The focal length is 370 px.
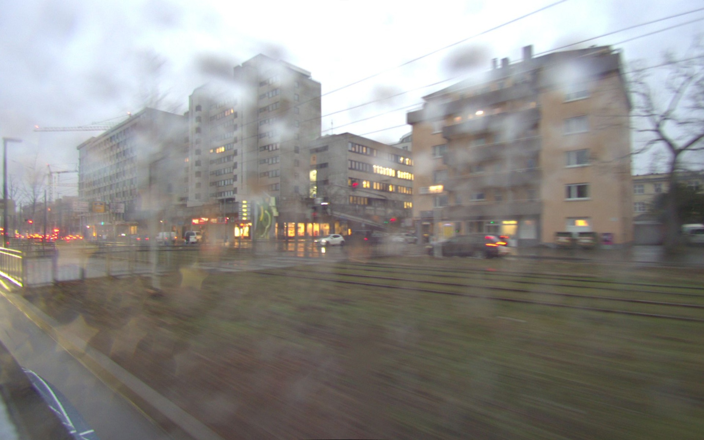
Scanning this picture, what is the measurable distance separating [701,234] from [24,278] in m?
40.0

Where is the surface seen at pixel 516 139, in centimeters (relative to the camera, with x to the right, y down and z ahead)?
(1622, -741, 3502)

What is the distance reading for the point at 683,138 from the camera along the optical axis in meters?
21.6

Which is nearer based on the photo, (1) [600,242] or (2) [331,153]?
(1) [600,242]

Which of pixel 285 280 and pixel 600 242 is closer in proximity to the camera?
pixel 285 280

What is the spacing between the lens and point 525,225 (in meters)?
35.3

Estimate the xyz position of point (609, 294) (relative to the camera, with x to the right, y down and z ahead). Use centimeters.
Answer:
(594, 168, 828)

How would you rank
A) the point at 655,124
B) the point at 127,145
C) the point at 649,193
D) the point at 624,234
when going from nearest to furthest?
the point at 127,145, the point at 655,124, the point at 624,234, the point at 649,193

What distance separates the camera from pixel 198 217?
230ft

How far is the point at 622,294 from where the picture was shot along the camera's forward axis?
8.37 metres

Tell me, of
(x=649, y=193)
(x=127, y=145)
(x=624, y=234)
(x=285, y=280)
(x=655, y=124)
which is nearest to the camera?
(x=127, y=145)

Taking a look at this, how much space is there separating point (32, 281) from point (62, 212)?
68530mm

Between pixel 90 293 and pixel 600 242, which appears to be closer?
pixel 90 293

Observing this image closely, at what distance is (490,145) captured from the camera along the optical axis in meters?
37.0

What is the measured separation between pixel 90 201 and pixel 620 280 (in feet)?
255

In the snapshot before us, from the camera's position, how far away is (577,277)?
11513 millimetres

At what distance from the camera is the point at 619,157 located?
2497 centimetres

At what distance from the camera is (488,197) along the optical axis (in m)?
36.9

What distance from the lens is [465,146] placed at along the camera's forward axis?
38.7 metres

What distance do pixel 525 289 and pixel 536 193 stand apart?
28214 mm

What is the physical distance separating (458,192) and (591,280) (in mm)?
29004

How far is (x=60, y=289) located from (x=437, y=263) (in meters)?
13.7

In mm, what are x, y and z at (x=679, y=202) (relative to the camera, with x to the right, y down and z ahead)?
(25388, -1226, 27903)
